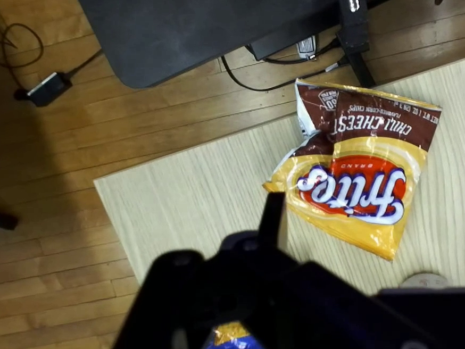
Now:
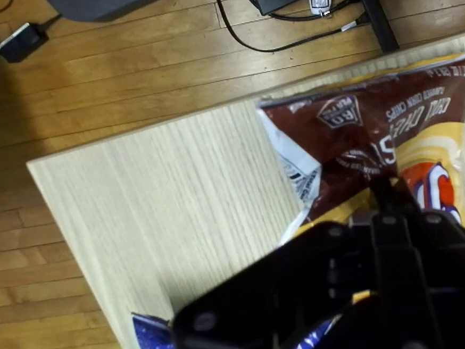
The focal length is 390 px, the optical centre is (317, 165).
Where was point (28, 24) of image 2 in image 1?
[56, 73]
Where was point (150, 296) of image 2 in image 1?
hidden
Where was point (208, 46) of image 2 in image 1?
[211, 87]
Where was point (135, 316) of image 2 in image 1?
hidden
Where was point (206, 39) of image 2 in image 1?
[209, 81]
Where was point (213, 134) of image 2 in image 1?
[218, 157]
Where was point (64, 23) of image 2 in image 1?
[87, 72]
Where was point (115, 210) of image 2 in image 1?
[151, 211]
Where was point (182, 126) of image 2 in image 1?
[198, 152]
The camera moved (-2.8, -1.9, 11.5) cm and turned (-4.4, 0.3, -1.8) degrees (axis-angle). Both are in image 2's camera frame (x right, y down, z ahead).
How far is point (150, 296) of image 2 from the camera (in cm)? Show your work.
Match in image 1: hidden, so can't triangulate
Depth by eye ≈ 26.6 cm
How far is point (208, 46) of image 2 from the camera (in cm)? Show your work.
Match in image 1: (211, 87)
Lens distortion: small
Without the rotation = (211, 87) rotated by (4.4, -0.3, 1.8) degrees = (210, 52)
Parallax in y = 52 − 46 = 6 px, too small to triangulate
Depth by eye ≈ 92.6 cm
